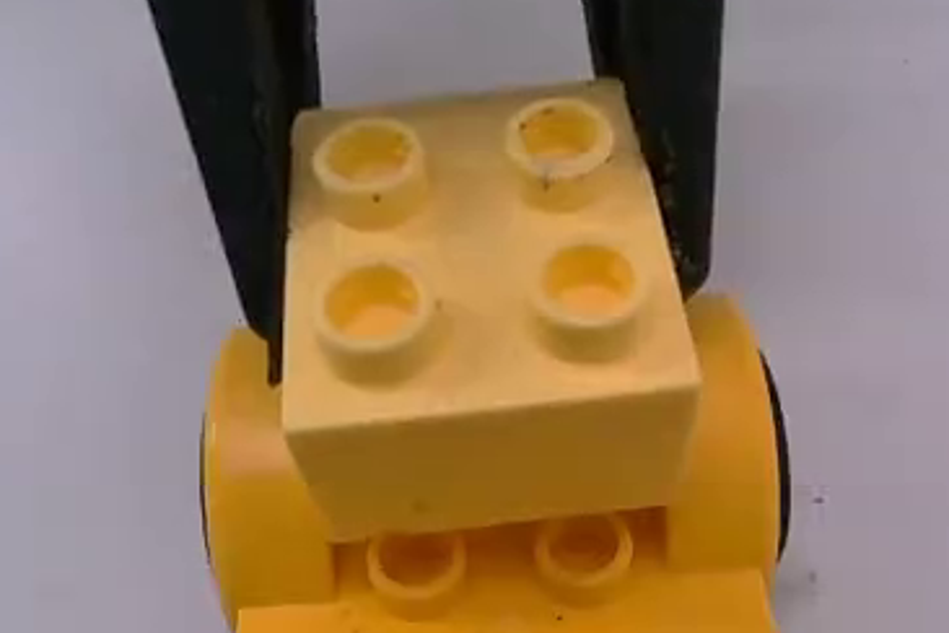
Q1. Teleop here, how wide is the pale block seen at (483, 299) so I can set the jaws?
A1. It measures about 0.033 metres.

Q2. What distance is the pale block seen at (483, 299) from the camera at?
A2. Looks like 0.085 metres.

